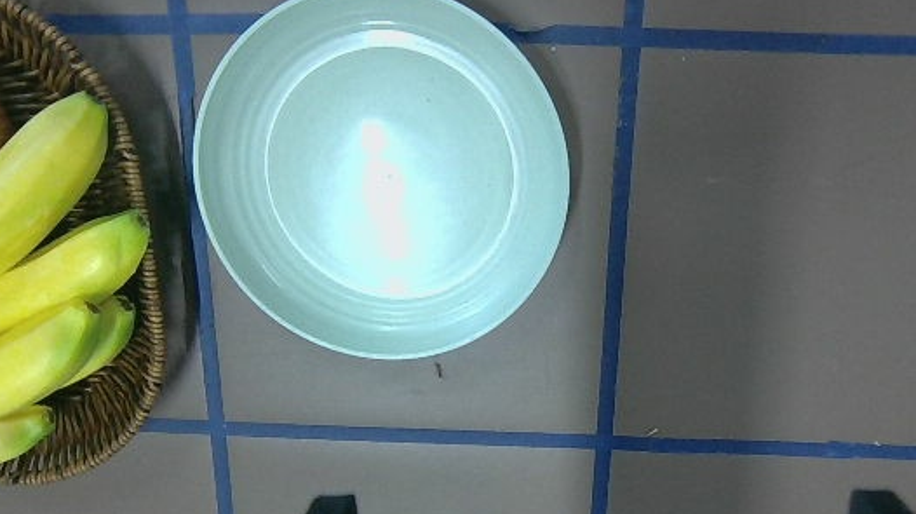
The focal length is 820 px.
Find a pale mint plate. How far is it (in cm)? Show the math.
Position in the image: (380, 155)
Endpoints: (195, 170), (568, 170)
Span in pixels = 568 - 195 = 373 px
True span: about 19.6 cm
Distance = focal length * true span / span in pixels = 820 * 19.6 / 373 = 43.1 cm
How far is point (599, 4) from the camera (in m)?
0.42
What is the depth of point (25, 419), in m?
0.44
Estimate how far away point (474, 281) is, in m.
0.46
